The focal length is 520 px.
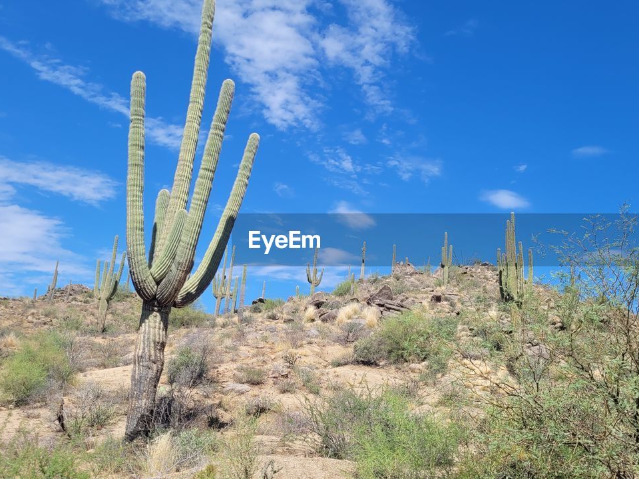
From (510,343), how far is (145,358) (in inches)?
233

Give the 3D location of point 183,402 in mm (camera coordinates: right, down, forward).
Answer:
(-2457, 2976, 9628)

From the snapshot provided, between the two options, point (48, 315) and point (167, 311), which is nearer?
point (167, 311)

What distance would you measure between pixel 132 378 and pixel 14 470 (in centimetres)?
400

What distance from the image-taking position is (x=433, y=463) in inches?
234

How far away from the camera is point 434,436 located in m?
6.12

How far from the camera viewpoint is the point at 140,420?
8555 mm

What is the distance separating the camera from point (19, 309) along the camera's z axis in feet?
112

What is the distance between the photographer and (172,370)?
1264 cm

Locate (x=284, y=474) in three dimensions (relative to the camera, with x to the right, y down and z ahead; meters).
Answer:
(-0.42, 2.87, 6.35)

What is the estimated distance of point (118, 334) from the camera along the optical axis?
75.0 feet

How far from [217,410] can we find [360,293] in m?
18.0

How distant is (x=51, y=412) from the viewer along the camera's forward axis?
33.0 ft

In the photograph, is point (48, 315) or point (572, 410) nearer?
point (572, 410)

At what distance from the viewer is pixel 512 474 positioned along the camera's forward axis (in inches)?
188

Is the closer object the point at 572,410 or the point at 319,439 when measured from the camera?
the point at 572,410

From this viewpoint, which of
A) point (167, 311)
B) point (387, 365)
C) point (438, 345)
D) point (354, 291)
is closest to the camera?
point (438, 345)

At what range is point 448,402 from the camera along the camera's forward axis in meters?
5.88

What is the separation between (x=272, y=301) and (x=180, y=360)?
1822cm

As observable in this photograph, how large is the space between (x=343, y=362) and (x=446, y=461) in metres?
8.75

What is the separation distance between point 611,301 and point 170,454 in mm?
5824

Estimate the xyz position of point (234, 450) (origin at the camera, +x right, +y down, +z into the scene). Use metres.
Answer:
(-0.97, 2.45, 6.09)

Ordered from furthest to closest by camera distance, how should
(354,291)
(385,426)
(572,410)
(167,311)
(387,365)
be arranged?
1. (354,291)
2. (387,365)
3. (167,311)
4. (385,426)
5. (572,410)
